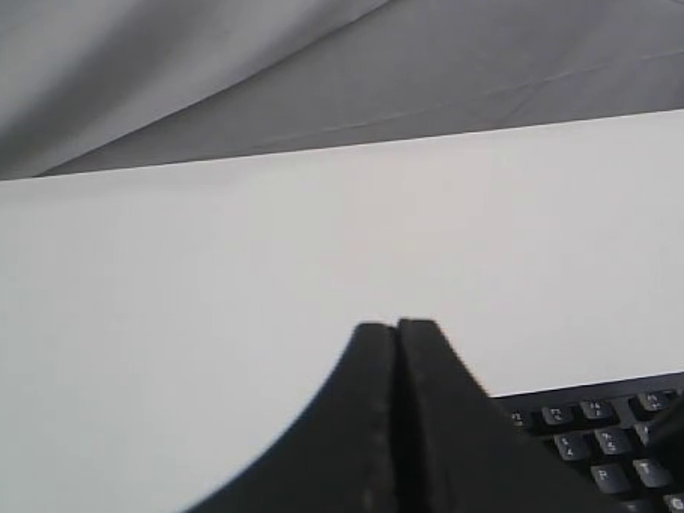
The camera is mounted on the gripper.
[INFO] sideways alignment to the keyboard at pixel (618, 444): 0.098 m to the right
[INFO] end effector advance needed to reach the keyboard at pixel (618, 444): 0.167 m
[INFO] Own-frame vertical end effector shift toward the keyboard at pixel (618, 444): Down
